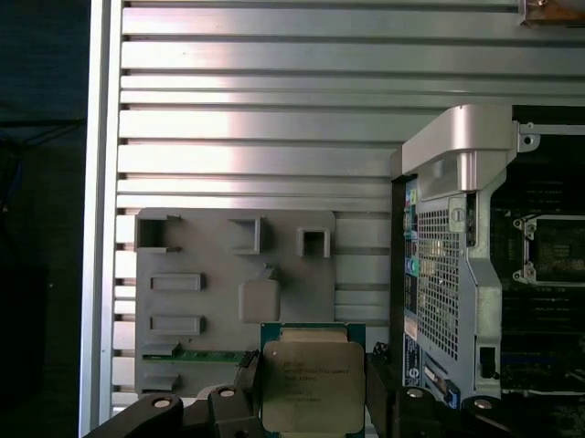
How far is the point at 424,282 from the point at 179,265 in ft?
0.83

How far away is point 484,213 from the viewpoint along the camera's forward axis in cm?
24.7

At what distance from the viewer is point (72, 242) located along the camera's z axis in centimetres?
124.8

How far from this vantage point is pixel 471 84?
405 mm

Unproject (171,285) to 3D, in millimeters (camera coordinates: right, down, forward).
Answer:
(-129, 66, 388)

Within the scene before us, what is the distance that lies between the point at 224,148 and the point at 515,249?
0.33 m

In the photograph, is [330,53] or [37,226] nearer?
[330,53]

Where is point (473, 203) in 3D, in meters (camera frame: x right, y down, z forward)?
(0.126, -0.015, 0.249)

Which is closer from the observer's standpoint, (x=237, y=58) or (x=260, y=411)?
(x=260, y=411)

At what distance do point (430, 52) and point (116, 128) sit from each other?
365 millimetres

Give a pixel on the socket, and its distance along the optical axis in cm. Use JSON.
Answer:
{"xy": [553, 251], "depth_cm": 37.8}

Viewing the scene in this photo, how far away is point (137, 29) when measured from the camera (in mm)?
411

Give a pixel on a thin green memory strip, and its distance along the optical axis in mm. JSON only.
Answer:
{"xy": [196, 357], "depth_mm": 376}

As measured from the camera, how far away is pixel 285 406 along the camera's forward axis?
0.493ft

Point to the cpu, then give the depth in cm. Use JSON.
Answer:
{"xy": [306, 384], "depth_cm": 15.1}

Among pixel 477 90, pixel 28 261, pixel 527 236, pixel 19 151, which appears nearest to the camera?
pixel 527 236

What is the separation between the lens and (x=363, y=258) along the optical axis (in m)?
0.40

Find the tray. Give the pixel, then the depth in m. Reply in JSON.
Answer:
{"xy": [211, 265], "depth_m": 0.396}

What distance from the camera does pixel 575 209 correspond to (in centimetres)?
37.8

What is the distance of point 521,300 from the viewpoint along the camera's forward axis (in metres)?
0.38

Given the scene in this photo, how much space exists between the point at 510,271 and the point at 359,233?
0.533 feet
